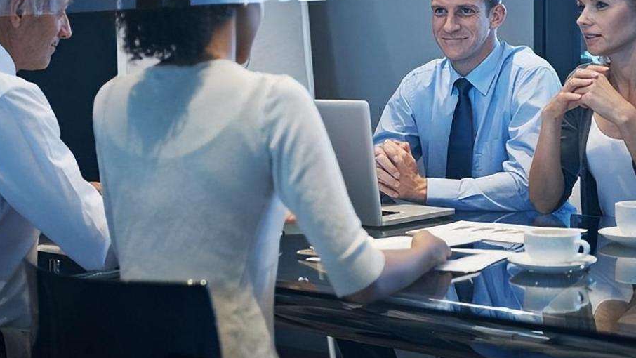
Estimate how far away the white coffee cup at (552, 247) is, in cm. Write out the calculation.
Edge pixels: (523, 245), (589, 245)
Physical size ≈ 10.8 cm
Size in the image = 589 - 523 = 66 px
Focal length ≈ 930 px
Depth = focal length * physical size / size in the image = 930 * 10.8 / 66 = 152.2 cm
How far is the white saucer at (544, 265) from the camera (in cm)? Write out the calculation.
Edge pixels: (507, 261), (596, 261)
Physical size ≈ 14.5 cm
Size in the image = 596 - 507 = 89 px
Depth = focal length * physical size / size in the image = 930 * 14.5 / 89 = 151.5 cm
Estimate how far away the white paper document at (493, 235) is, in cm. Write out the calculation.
Edge pixels: (433, 234), (568, 228)
Physical size ≈ 27.4 cm
Size in the image = sqrt((568 - 433)^2 + (234 - 228)^2) = 135 px
Depth = focal length * physical size / size in the image = 930 * 27.4 / 135 = 188.8 cm
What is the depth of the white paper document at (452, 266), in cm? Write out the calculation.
Edge pixels: (309, 257), (505, 261)
Physical size ≈ 34.5 cm
Size in the image = sqrt((505 - 309)^2 + (261 - 257)^2) = 196 px
Depth = focal length * physical size / size in the image = 930 * 34.5 / 196 = 163.7 cm
